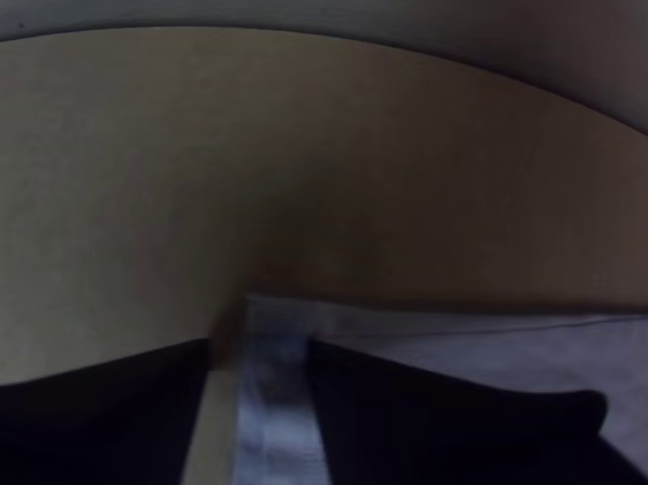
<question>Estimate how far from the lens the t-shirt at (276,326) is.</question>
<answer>Approx. 13.0 centimeters.</answer>
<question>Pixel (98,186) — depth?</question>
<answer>Approx. 13.7 centimeters.</answer>
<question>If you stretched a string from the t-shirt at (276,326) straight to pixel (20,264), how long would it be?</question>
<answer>Approx. 10.4 centimeters.</answer>
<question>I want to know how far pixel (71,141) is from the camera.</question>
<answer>Approx. 14.0 centimeters.</answer>
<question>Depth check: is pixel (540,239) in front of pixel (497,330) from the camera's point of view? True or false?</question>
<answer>False.</answer>
